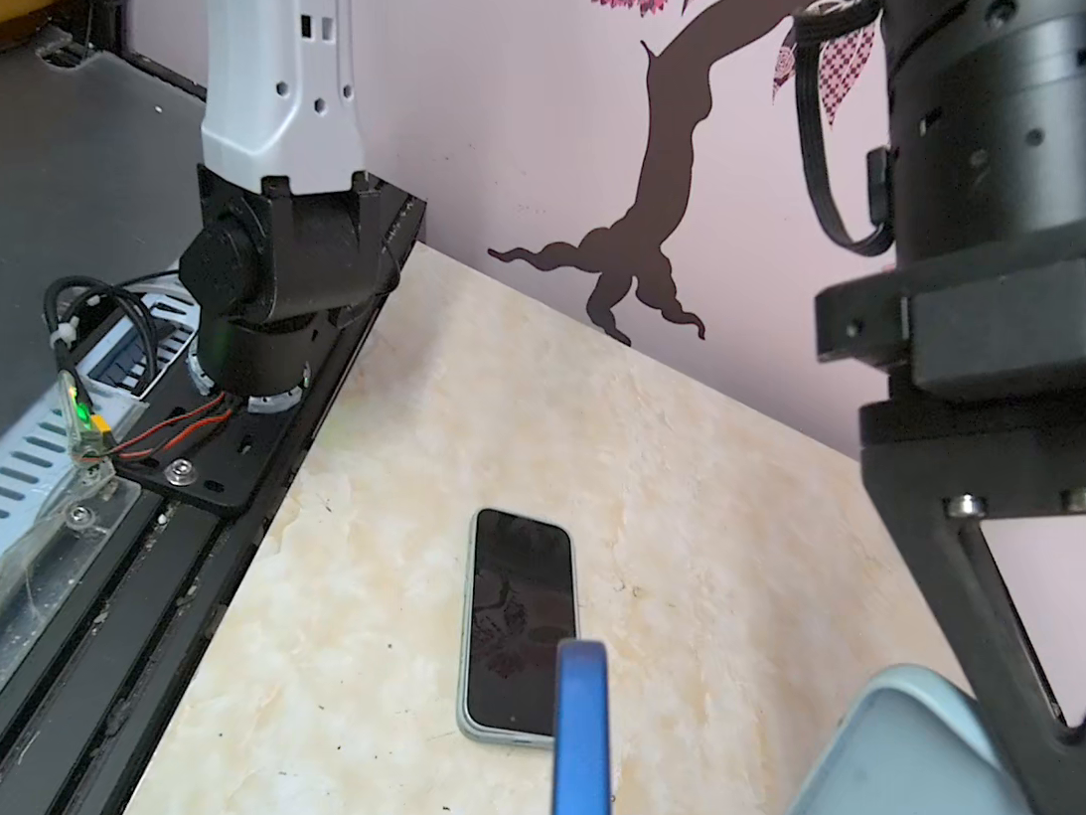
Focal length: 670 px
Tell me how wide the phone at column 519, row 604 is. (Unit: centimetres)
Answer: 7.1 cm
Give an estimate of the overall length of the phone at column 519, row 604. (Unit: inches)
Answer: 5.9 in
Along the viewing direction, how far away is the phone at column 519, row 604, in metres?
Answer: 0.421 m
